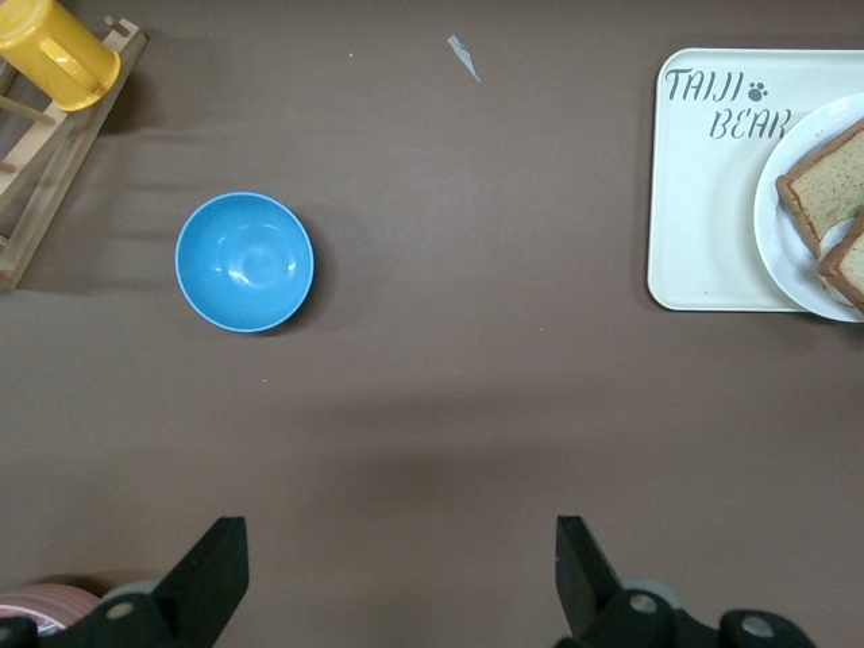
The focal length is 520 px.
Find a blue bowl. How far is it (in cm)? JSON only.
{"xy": [245, 262], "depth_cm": 55.3}
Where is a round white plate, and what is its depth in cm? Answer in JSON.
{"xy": [790, 262], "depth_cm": 54.4}
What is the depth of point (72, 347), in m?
0.573
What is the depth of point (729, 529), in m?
0.570
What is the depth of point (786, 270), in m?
0.541
